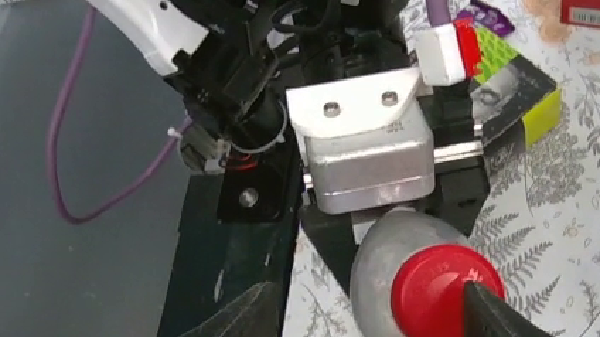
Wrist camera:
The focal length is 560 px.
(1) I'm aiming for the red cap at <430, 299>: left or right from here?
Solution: Right.
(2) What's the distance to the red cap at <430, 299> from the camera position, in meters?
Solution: Around 0.152 meters.
